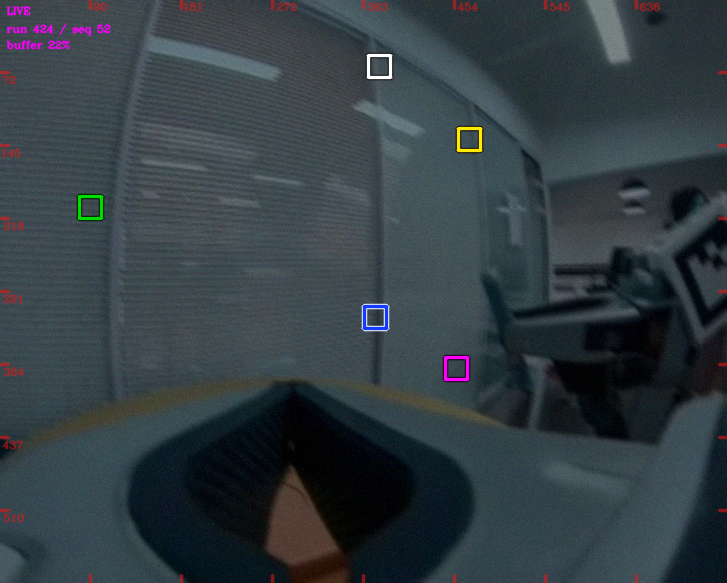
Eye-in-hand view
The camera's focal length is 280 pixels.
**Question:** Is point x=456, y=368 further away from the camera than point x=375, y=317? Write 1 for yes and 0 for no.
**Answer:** 1

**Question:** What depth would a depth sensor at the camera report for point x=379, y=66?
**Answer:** Approx. 131 cm.

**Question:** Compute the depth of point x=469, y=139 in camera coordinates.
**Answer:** Approx. 197 cm.

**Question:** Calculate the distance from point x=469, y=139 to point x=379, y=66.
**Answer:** Approx. 97 cm.

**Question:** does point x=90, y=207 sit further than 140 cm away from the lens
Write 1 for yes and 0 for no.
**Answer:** 0

